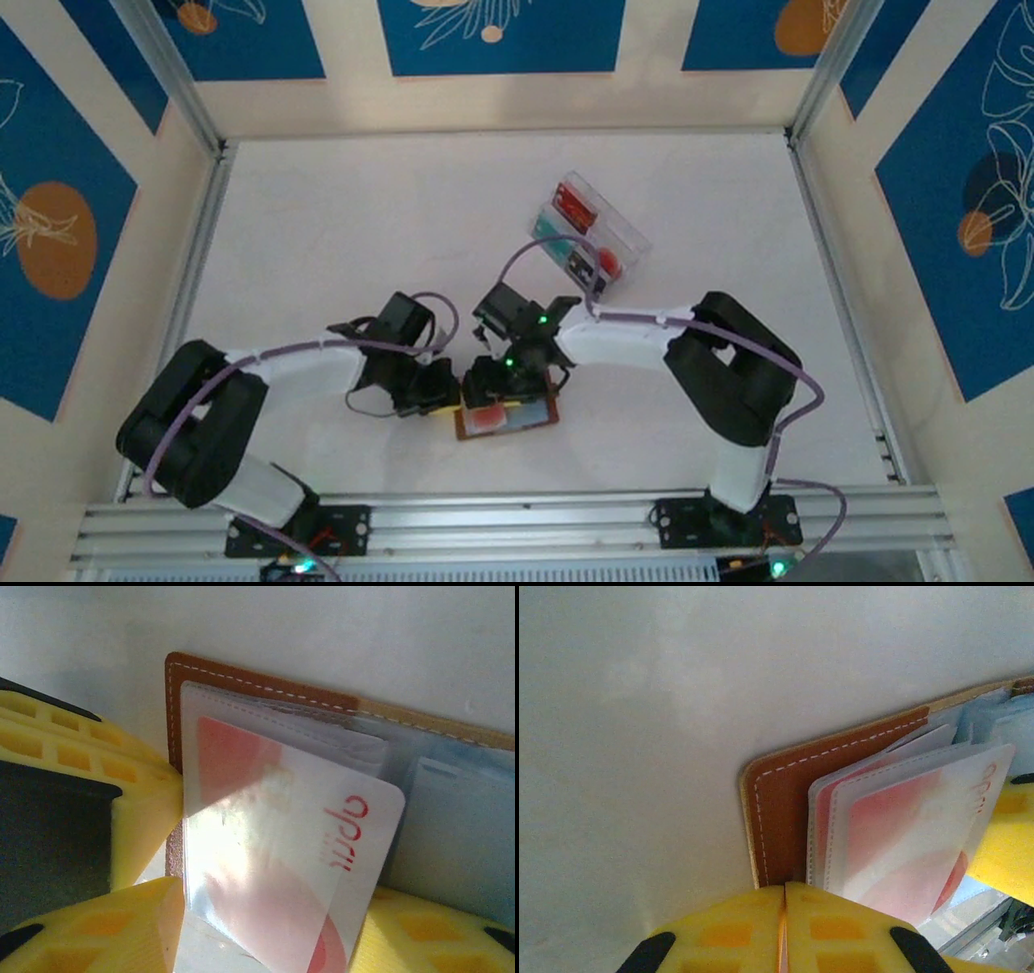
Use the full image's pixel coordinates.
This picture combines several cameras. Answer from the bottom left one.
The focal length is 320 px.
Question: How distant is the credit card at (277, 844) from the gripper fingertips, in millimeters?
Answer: about 17 mm

